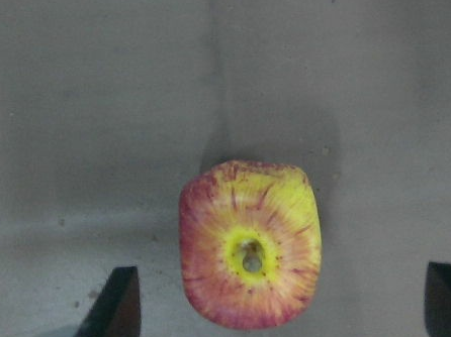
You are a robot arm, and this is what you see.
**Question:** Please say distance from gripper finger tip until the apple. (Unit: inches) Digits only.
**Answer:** 1

